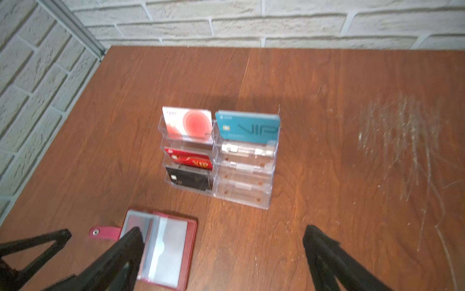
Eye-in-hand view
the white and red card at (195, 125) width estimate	0.05 metres
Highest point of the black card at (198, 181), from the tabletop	0.05 metres
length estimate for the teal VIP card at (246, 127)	0.09 metres
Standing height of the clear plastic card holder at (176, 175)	0.05 metres
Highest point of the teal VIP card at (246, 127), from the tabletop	0.12 metres
